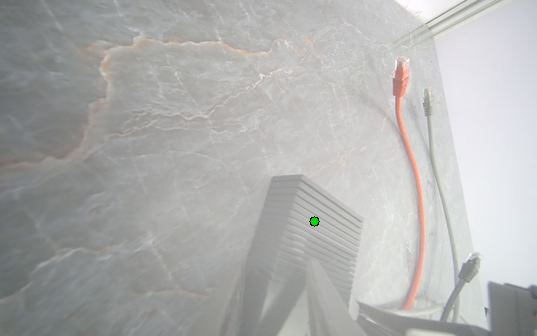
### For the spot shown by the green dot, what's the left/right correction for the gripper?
Right by 0.024 m

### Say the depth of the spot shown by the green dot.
0.102 m

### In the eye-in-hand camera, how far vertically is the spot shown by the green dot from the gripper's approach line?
Up by 0.017 m

